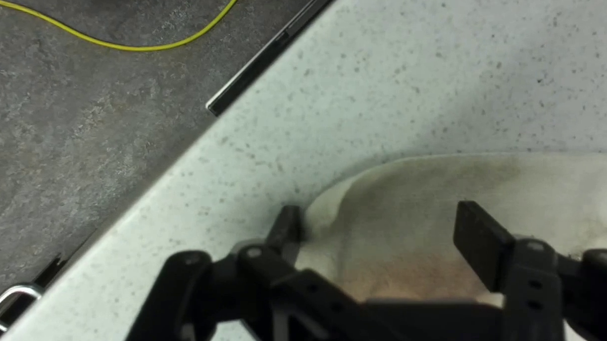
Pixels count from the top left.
please estimate depth for the surface at column 258, row 213
No need to be exact.
Answer: Approx. 16 cm
depth from camera for the surface at column 232, row 214
No need to be exact.
Answer: Approx. 15 cm
What's the z-distance of the surface at column 251, row 20 from the camera? No need to be exact.
Answer: Approx. 96 cm
How far do you reckon the surface at column 229, row 77 is from the surface at column 107, row 234? No need to be exact.
Answer: Approx. 89 cm
what depth is the surface at column 458, row 302 at
No need to be exact.
Answer: Approx. 10 cm
Depth check: is the surface at column 383, row 56 in front of the surface at column 229, row 77 from the camera's point of view?
Answer: Yes
From the surface at column 258, row 213, how far is the surface at column 232, row 214? No need to be exact.
Answer: Approx. 1 cm
